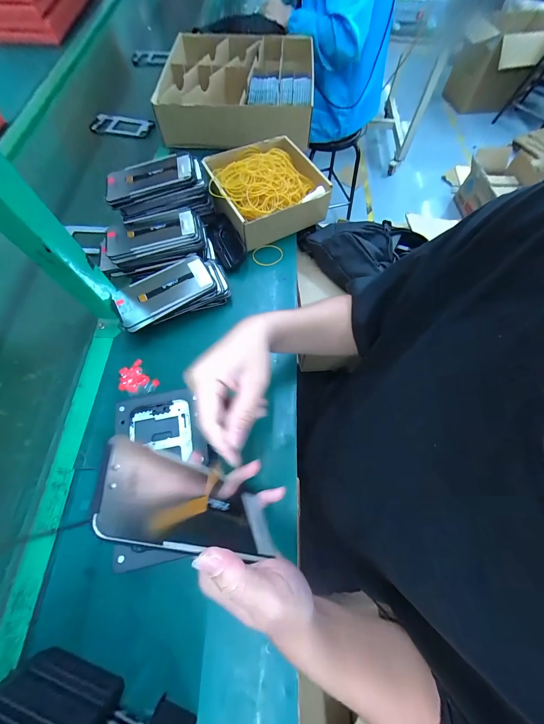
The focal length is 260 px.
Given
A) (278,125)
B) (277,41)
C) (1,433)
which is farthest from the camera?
(277,41)

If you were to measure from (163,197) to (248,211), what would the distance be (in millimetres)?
150

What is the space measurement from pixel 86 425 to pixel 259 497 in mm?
292

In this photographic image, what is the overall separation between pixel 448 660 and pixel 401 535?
0.086 metres

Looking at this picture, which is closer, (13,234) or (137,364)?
(13,234)

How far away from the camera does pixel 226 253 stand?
0.511m

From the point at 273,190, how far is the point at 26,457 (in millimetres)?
591

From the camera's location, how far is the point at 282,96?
62.7 centimetres

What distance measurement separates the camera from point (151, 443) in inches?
12.96

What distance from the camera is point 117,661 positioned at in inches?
11.47

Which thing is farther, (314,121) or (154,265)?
(314,121)

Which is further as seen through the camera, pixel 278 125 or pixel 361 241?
pixel 278 125

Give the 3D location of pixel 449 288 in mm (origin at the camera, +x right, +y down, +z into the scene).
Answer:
(166, -69, 247)

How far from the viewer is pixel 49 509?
35.3cm

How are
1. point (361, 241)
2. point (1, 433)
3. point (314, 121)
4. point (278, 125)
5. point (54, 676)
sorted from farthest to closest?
point (314, 121) > point (278, 125) > point (361, 241) > point (1, 433) > point (54, 676)

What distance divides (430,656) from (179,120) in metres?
0.955

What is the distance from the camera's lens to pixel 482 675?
185mm

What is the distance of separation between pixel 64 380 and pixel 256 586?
435 millimetres

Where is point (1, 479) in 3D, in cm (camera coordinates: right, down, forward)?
(-38.3, 16.7, 37.5)

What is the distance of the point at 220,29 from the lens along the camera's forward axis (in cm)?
65.7

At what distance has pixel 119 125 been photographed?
0.689 meters

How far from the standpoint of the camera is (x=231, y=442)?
0.235 meters

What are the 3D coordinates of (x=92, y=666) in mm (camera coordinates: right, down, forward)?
(-195, 330, 286)
